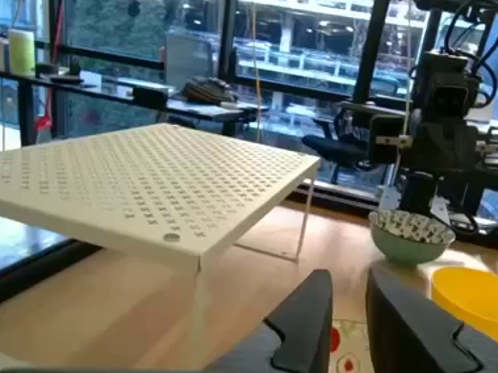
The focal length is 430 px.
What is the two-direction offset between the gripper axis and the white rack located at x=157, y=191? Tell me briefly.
Move 11.9 centimeters to the left and 3.9 centimeters down.

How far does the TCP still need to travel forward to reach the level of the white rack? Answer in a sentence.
Along the tool axis, the white rack sits beyond the tool tip by 21.1 centimeters.

